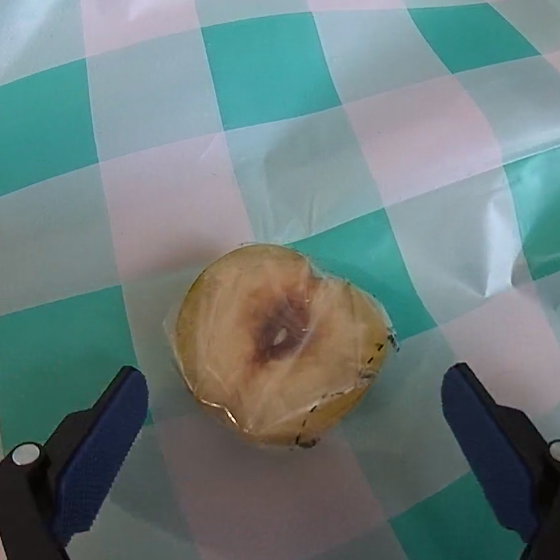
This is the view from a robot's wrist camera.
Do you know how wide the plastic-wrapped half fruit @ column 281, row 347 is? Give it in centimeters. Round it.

It's about 6cm across.

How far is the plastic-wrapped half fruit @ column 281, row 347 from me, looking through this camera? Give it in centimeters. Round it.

About 11cm.

